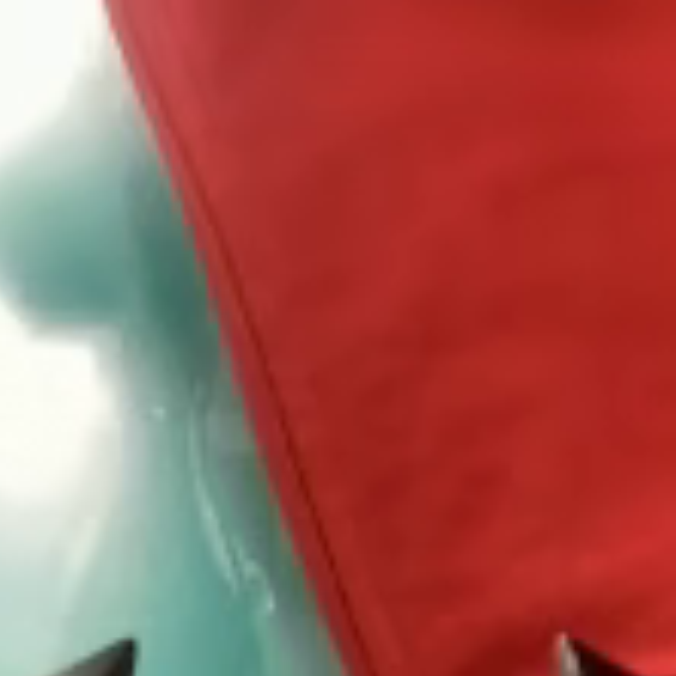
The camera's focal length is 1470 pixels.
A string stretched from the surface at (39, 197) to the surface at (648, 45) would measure 9 centimeters.
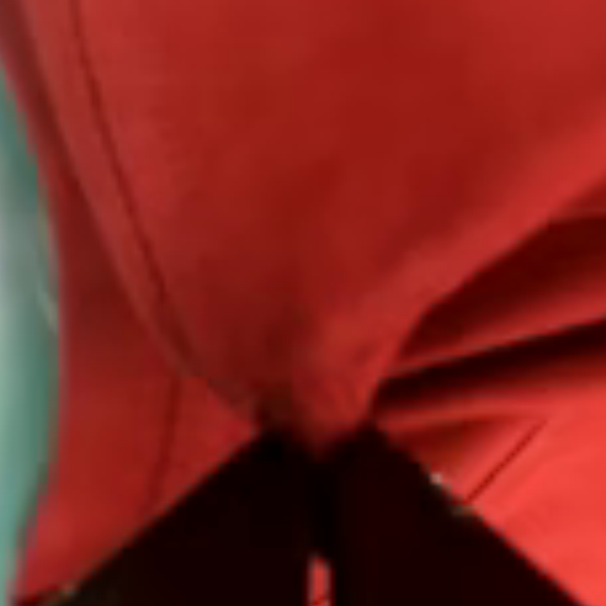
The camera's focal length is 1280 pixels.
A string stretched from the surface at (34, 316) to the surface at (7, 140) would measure 3 centimeters.
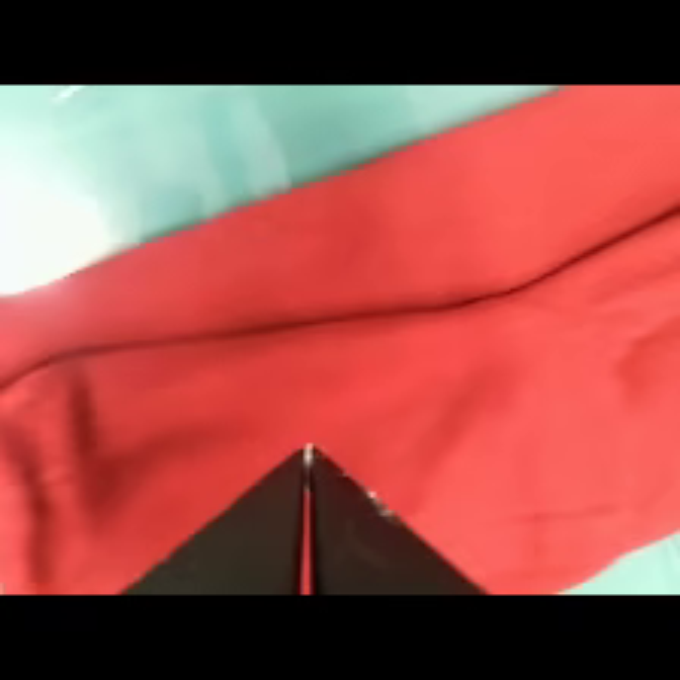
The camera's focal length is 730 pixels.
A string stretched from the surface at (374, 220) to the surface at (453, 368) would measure 6 centimeters.
